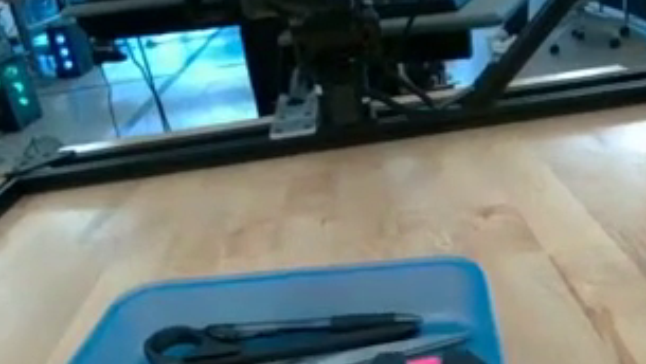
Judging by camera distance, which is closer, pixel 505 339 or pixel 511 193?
pixel 505 339

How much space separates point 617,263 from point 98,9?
1.044 m

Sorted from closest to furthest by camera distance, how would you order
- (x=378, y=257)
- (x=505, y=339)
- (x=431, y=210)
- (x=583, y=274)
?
(x=505, y=339)
(x=583, y=274)
(x=378, y=257)
(x=431, y=210)

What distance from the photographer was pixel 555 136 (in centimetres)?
67.0

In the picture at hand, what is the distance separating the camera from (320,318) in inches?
15.72

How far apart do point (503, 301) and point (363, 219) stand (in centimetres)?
17.7

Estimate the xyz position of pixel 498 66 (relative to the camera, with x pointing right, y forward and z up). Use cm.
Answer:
(18.8, 73.9, 12.2)

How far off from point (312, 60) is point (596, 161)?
302 mm

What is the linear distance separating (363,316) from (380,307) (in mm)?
15

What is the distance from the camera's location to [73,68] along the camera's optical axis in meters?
5.130

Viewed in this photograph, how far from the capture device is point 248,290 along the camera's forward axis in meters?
0.413

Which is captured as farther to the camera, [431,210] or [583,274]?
[431,210]

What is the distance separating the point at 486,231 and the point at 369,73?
33.2 cm

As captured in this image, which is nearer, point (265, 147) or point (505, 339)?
point (505, 339)

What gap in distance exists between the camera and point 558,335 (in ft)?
1.208

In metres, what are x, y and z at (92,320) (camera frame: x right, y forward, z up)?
(-0.160, 0.476, -0.097)

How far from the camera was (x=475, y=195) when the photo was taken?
569 millimetres

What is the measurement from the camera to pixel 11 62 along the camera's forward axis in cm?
464.2

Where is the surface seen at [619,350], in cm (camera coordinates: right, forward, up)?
(15.6, 34.7, -8.8)

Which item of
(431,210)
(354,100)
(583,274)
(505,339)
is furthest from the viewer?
(354,100)

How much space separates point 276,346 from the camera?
378 millimetres

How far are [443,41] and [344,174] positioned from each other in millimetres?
393

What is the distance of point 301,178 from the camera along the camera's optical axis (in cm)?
67.9
